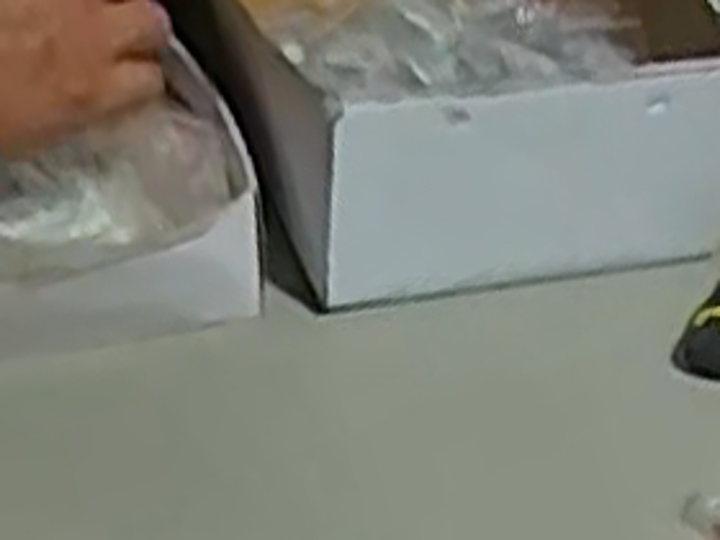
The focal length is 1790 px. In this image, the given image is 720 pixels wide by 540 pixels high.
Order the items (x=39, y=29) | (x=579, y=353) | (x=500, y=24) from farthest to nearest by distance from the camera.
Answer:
1. (x=500, y=24)
2. (x=579, y=353)
3. (x=39, y=29)

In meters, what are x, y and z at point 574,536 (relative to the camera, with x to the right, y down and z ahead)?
(0.084, 0.104, 0.692)

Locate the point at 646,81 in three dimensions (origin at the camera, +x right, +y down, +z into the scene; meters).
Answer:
(0.121, -0.080, 0.753)

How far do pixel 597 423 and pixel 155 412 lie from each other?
18.5 centimetres

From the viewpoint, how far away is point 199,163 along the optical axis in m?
0.776

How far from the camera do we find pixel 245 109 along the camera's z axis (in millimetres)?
813

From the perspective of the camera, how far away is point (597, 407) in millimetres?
755

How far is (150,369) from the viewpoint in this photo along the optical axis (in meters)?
0.772

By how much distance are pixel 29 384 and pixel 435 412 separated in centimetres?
16.8

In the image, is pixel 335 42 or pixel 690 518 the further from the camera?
pixel 335 42

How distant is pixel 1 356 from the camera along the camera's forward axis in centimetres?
75.1

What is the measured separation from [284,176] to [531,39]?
0.165 meters

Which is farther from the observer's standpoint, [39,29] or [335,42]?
[335,42]

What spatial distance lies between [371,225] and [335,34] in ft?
0.522

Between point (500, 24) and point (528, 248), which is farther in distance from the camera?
point (500, 24)

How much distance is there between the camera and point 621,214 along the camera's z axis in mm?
801

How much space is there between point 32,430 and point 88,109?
134mm

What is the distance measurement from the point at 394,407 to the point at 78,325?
5.29 inches

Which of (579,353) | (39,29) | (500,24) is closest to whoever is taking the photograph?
(39,29)

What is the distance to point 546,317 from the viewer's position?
0.802 metres

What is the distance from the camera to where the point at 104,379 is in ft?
2.526

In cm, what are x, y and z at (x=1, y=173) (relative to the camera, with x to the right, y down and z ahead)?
(-14.5, -3.9, 75.8)

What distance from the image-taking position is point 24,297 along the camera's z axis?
28.72 inches
